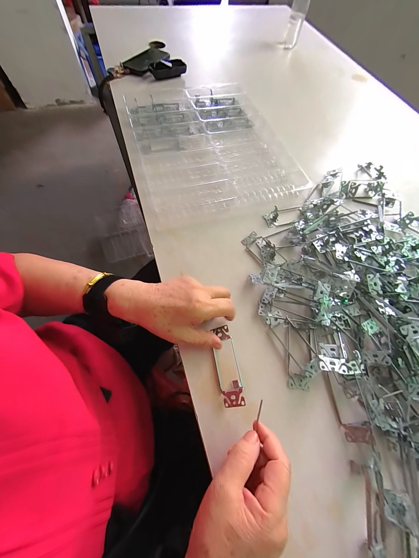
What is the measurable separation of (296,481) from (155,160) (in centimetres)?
61.6

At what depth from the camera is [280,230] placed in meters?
0.417

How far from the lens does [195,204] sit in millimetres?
428

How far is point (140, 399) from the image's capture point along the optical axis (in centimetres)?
36.9

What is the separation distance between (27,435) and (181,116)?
0.675 metres

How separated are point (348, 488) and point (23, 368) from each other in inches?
15.24

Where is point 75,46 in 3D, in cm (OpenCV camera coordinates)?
(-106.5, -184.7, 163.3)

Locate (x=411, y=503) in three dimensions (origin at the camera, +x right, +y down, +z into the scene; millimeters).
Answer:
(245, 273, 250)

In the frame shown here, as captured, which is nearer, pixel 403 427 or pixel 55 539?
pixel 55 539

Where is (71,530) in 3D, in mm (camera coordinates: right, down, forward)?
(-109, 198, 162)

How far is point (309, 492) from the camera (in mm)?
250

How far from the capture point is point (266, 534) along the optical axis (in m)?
0.175

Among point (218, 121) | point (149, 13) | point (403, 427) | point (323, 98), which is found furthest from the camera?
point (149, 13)

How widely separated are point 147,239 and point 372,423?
1.168 m

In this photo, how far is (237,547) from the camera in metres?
0.174

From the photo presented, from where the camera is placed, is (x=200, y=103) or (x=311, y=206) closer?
(x=311, y=206)

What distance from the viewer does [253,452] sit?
0.729 ft

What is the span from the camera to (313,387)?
302 millimetres

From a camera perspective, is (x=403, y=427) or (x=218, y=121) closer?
(x=403, y=427)

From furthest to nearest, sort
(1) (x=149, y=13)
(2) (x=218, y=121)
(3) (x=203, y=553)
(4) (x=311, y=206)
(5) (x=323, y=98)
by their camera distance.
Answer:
(1) (x=149, y=13), (5) (x=323, y=98), (2) (x=218, y=121), (4) (x=311, y=206), (3) (x=203, y=553)

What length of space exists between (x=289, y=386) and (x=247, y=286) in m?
0.165

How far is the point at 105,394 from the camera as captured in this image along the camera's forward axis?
0.987 feet

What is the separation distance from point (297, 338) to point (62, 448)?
0.310 meters
